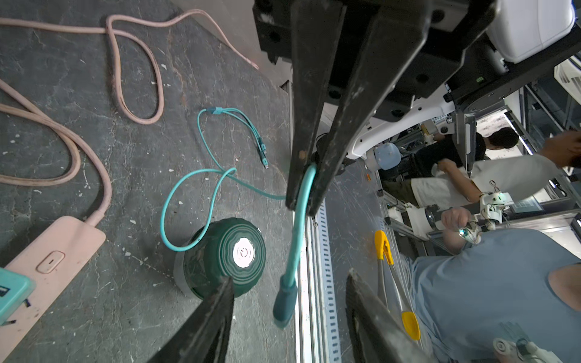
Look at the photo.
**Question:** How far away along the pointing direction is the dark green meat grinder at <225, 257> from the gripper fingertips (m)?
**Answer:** Roughly 0.090 meters.

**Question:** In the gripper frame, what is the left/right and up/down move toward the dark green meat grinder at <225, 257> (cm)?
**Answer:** 6.7 centimeters to the left; 8.1 centimeters down.

